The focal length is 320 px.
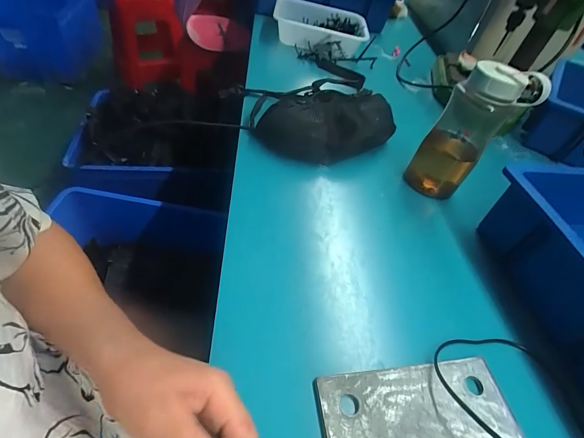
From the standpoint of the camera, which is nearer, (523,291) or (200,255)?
(523,291)

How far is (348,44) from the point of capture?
0.812 metres

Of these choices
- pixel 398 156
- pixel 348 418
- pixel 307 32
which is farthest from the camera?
pixel 307 32

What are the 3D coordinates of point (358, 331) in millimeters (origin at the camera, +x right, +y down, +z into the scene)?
(76, 128, 359)

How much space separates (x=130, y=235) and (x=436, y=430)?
0.969 m

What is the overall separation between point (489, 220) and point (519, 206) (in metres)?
0.051

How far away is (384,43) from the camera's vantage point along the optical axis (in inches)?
37.91

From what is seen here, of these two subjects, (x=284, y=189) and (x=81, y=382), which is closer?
(x=81, y=382)

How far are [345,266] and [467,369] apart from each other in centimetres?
17.2

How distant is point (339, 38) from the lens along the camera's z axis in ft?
2.591

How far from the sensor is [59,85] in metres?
1.733

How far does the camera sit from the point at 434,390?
12.67 inches

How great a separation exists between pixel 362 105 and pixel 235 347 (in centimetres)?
46.7

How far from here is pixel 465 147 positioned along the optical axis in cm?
52.2

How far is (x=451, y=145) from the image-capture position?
1.739 feet

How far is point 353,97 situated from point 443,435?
0.527m

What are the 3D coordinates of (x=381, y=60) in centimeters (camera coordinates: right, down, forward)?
(24.5, -43.5, 86.5)

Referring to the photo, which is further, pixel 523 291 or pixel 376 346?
pixel 523 291

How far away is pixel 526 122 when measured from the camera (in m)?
0.737

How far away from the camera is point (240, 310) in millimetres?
349

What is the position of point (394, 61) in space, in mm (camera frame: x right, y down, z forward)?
(294, -450, 902)

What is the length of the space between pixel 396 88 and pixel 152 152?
2.680ft

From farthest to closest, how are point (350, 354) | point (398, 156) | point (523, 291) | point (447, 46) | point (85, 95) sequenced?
point (85, 95), point (447, 46), point (398, 156), point (523, 291), point (350, 354)
